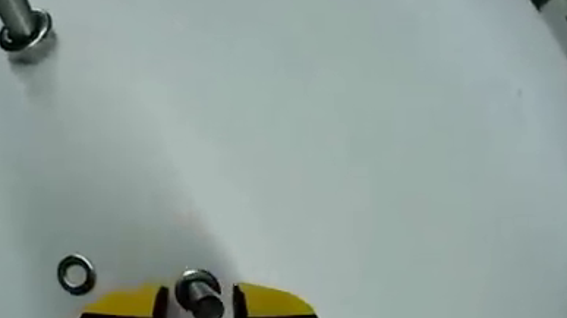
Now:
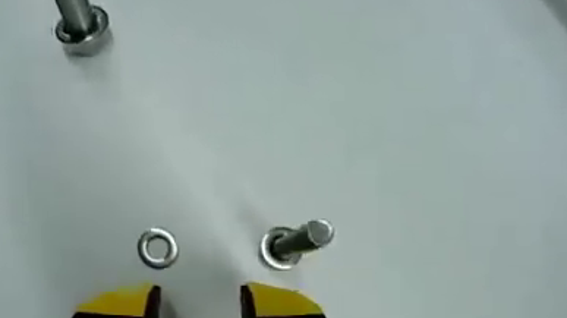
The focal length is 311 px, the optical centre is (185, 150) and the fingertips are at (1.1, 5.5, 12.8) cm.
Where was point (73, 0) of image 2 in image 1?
[14, 7]
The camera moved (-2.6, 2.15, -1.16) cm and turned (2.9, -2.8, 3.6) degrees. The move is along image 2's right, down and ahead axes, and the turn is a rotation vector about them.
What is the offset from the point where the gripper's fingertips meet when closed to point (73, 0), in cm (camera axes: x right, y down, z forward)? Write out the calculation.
Match in image 1: (14, 7)
Lens distortion: too large to triangulate
Estimated depth ≈ 15.4 cm
Right of the camera ≈ -6.4 cm
Down from the camera ≈ -8.5 cm
Offset = (right, down, depth) - fingertips = (-6.4, -8.5, 15.4) - (1.1, 5.5, 12.8) = (-7.5, -14.0, 2.6) cm
Is that point where the fingertips would close? no
